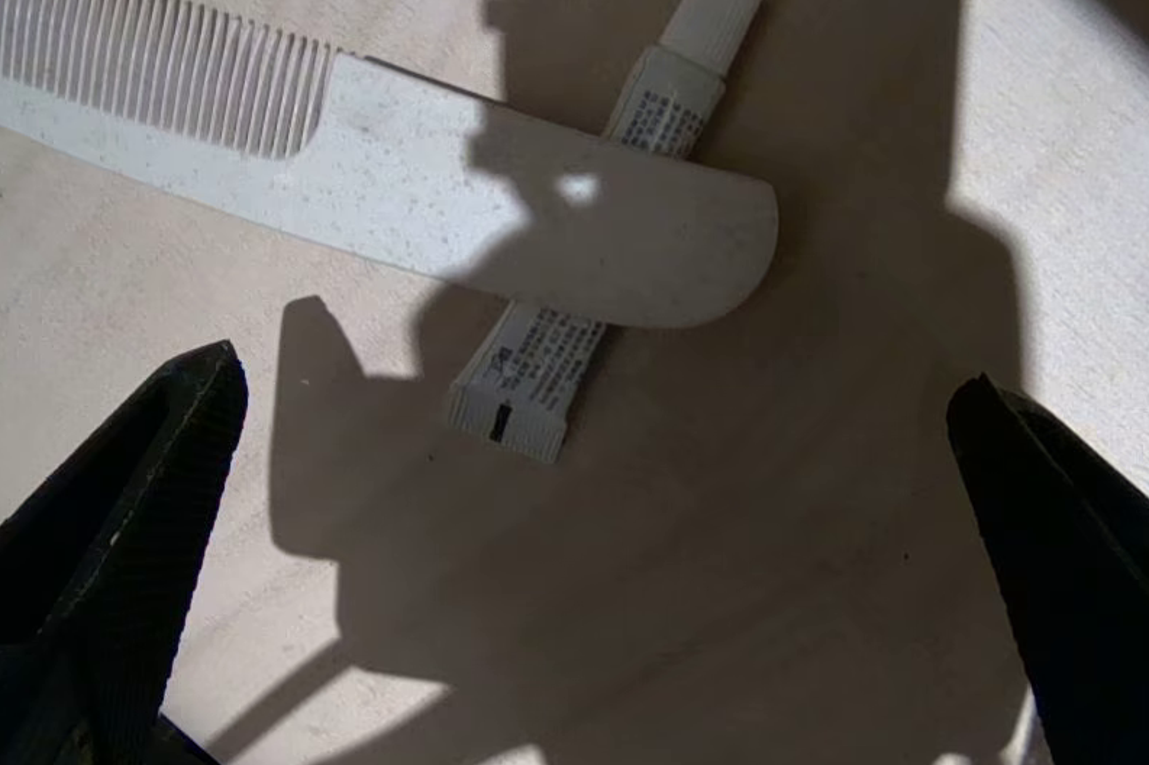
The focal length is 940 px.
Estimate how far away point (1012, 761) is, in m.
0.136
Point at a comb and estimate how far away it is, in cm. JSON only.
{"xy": [287, 142], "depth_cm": 13.5}
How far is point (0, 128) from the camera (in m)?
0.148
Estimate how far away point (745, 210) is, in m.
0.124
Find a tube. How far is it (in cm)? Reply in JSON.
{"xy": [545, 357], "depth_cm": 13.6}
